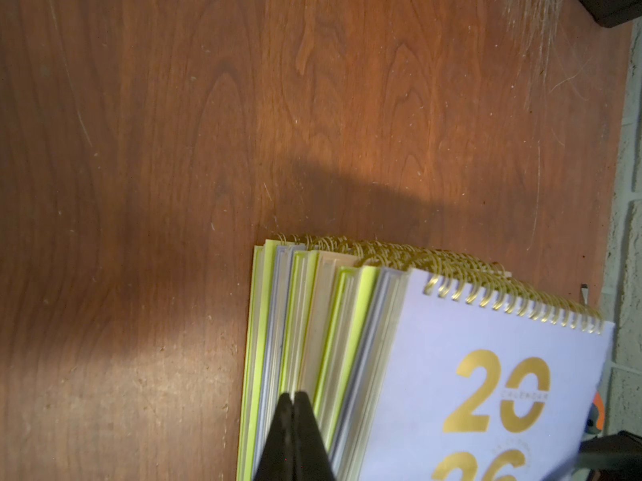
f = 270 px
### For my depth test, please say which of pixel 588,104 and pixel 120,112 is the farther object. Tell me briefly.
Pixel 588,104 is further away.

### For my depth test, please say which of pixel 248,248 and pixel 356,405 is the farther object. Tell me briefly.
Pixel 248,248 is further away.

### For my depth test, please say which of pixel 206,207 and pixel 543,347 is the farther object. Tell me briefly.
Pixel 543,347 is further away.

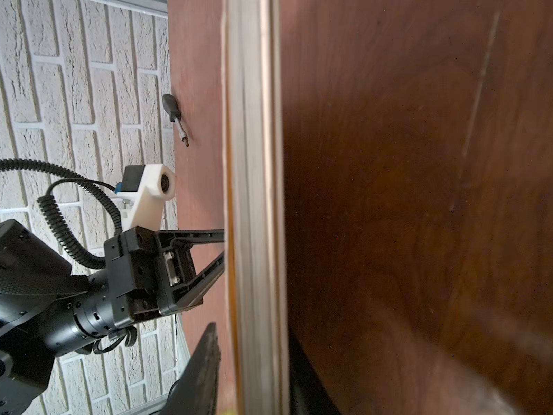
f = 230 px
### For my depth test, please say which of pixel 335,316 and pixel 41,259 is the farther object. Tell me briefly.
Pixel 41,259 is further away.

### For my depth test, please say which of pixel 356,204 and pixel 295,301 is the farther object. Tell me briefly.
Pixel 295,301 is further away.

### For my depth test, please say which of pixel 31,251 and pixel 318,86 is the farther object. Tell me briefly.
Pixel 31,251 is further away.

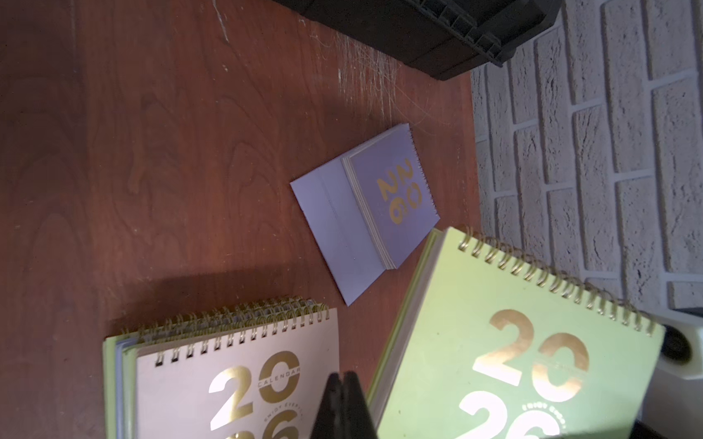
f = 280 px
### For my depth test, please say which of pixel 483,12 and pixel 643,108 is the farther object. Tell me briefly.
Pixel 643,108 is further away.

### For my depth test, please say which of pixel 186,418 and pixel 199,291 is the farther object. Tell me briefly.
Pixel 199,291 is further away.

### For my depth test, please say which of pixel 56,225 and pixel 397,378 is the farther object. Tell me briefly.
Pixel 56,225 is further away.

